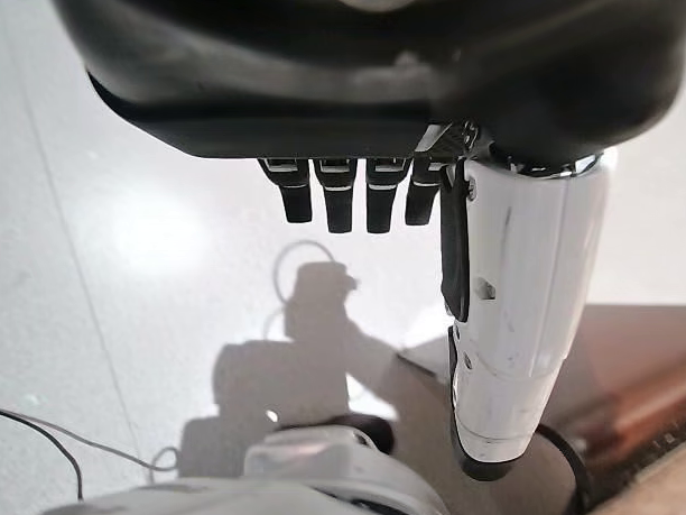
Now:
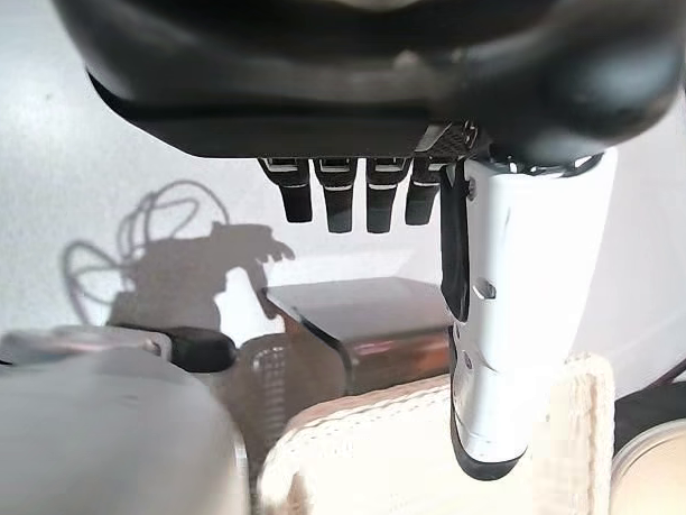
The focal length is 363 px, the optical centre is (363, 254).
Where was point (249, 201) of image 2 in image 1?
[364, 267]
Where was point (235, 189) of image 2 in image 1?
[349, 259]
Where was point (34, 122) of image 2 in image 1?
[173, 251]
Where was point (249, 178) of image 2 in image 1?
[358, 245]
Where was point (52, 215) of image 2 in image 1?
[203, 327]
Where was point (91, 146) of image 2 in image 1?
[221, 257]
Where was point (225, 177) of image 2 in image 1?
[337, 251]
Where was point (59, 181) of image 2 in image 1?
[203, 295]
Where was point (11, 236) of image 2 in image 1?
[176, 354]
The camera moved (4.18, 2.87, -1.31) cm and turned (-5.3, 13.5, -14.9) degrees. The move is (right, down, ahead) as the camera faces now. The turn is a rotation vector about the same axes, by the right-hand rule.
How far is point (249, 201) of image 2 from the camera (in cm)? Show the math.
Same point in image 1: (364, 267)
Lens distortion: small
Without the rotation = (364, 267) rotated by (5.3, -13.5, 14.9) degrees = (279, 222)
Shift in x = 279 − 249 = 30 px
Pixels from centre = 279 − 363 = -84 px
Depth = (focal length × move right − pixels from centre × move ahead) / shift = (363 × 4.18 − (-84) × (-1.31)) / 30 = (1517.34 − 110.04) / 30 = 1407.3 / 30 = 46.9 cm
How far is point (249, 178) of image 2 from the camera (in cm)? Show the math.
Same point in image 1: (358, 245)
Lens distortion: small
Without the rotation = (358, 245) rotated by (5.3, -13.5, 14.9) degrees = (278, 198)
Shift in x = 278 − 249 = 29 px
Pixels from centre = 278 − 363 = -85 px
Depth = (focal length × move right − pixels from centre × move ahead) / shift = (363 × 4.18 − (-85) × (-1.31)) / 29 = (1517.34 − 111.35) / 29 = 1405.99 / 29 = 48.5 cm
